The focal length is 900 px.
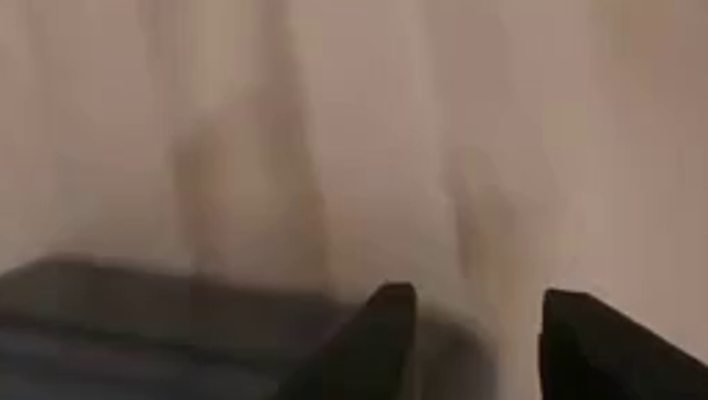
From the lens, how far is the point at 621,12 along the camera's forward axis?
247 millimetres

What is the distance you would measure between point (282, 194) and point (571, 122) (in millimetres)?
96

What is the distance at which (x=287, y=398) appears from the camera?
7.5cm

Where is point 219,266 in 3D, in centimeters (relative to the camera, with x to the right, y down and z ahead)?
(-4.5, 2.2, 30.6)

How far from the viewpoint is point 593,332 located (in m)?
0.090

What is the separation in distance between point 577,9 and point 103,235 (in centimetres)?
17.8

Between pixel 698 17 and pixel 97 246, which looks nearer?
pixel 698 17

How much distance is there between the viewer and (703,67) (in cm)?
24.5

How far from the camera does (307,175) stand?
28.9cm

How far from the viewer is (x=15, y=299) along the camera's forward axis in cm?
33.2

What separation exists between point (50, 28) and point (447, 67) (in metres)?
0.136

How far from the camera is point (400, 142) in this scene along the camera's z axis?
0.276m

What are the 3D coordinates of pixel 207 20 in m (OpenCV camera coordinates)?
(-0.046, -0.057, 0.285)

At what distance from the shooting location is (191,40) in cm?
28.8

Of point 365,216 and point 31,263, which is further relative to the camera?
point 31,263

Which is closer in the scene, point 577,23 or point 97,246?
point 577,23

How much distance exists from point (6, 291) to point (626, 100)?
0.752ft

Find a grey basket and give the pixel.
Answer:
(56, 384)
